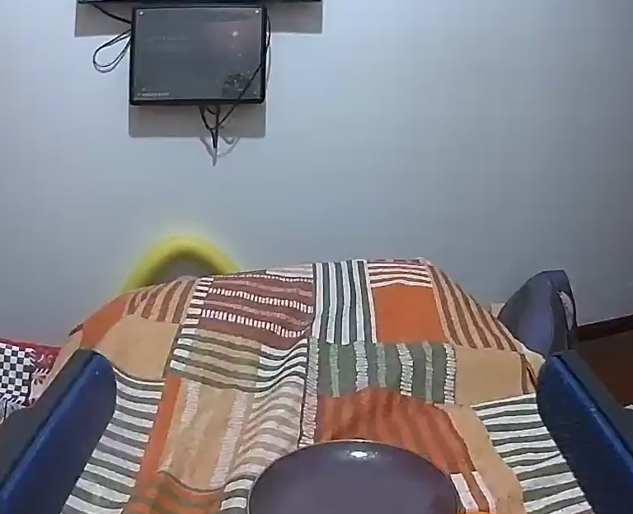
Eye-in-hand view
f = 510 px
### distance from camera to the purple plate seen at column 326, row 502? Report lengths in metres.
0.448 metres

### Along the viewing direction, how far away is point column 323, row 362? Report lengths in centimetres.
70.4 centimetres

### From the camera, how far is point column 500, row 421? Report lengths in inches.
22.1 inches

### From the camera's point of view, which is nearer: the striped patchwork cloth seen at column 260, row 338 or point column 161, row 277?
the striped patchwork cloth seen at column 260, row 338

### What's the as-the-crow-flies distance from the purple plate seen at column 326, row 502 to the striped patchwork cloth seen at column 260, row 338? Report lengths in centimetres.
32.8 centimetres

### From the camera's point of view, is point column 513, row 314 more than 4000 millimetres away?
nope

